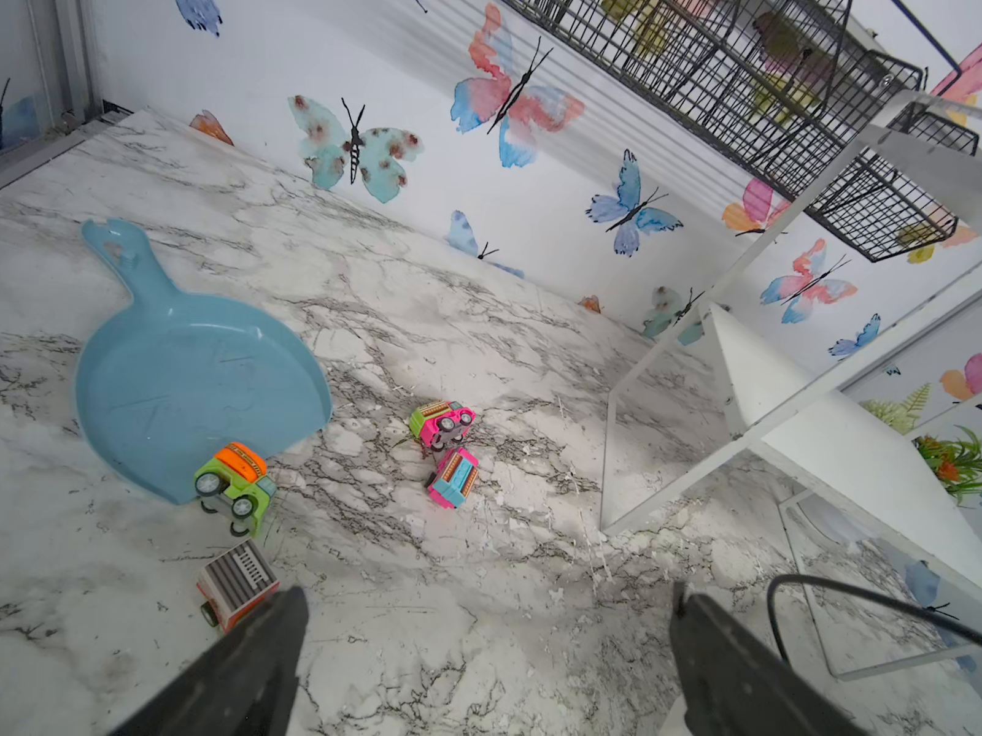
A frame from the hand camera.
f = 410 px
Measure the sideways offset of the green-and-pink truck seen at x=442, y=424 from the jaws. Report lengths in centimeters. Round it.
left by 4 cm
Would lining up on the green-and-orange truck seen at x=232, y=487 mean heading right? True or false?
false
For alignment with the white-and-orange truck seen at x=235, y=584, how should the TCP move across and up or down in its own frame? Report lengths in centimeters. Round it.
left by 13 cm, down by 9 cm
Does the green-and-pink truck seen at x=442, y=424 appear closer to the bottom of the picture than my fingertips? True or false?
false
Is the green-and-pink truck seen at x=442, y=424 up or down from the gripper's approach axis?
down
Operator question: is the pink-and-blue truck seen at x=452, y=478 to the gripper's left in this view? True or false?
true
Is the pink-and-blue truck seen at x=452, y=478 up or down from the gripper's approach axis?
down
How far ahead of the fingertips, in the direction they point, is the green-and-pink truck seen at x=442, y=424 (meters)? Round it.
0.22 m
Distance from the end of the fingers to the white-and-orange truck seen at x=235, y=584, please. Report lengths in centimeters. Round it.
18 cm
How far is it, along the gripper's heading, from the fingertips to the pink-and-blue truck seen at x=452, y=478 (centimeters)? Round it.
18 cm
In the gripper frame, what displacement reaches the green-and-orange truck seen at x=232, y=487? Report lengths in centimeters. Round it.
left by 15 cm, down by 8 cm, forward by 12 cm
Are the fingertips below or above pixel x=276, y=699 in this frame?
above
